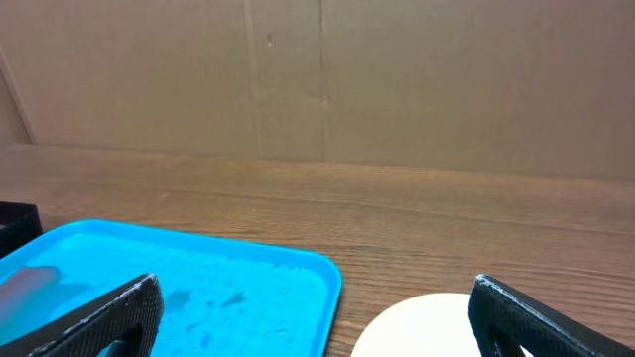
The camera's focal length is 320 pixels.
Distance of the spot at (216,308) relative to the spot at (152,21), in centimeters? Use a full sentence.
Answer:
distance from the spot at (152,21) to the spot at (216,308) is roughly 59.1 cm
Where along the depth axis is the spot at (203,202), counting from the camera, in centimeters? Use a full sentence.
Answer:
Seen from the camera, the spot at (203,202) lies at a depth of 52.9 cm.
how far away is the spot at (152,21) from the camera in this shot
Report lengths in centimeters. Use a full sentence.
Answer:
The distance from the camera to the spot at (152,21) is 63.9 cm.
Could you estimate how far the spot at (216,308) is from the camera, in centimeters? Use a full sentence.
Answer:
The spot at (216,308) lies at roughly 32.3 cm from the camera.
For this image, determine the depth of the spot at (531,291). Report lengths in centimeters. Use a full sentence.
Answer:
The camera is separated from the spot at (531,291) by 32.9 cm.
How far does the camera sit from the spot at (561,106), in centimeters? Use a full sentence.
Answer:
Judging by eye, the spot at (561,106) is 50.7 cm from the camera.
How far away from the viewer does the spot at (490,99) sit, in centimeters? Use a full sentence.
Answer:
From where the picture was taken, the spot at (490,99) is about 53.2 cm away.
